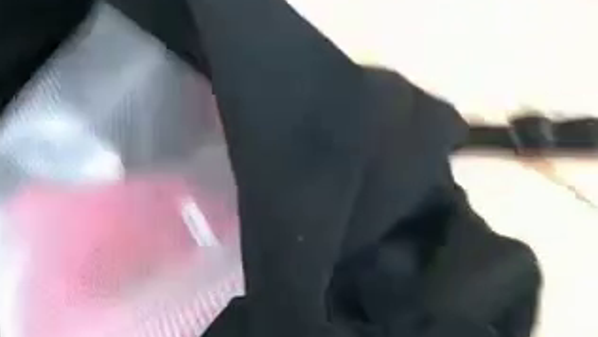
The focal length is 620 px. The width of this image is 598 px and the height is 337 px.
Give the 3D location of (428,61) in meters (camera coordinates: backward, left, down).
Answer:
(-0.489, -0.094, -0.079)

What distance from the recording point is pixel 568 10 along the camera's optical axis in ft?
1.72

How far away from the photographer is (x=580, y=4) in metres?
0.53

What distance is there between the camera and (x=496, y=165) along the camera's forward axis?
418mm

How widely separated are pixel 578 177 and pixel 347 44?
196 millimetres

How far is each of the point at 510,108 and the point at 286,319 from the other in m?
0.40

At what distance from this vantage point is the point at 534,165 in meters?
0.42

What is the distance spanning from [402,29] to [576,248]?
0.23 meters

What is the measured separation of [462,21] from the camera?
20.53 inches

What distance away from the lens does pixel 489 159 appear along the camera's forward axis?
42.1 cm

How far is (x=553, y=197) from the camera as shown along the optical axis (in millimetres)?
398

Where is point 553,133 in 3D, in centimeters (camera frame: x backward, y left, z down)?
(-43.6, -16.5, -2.2)

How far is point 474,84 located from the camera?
47.1cm

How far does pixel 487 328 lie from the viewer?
0.31 m

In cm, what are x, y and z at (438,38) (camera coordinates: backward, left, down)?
(-50.8, -10.5, -9.9)
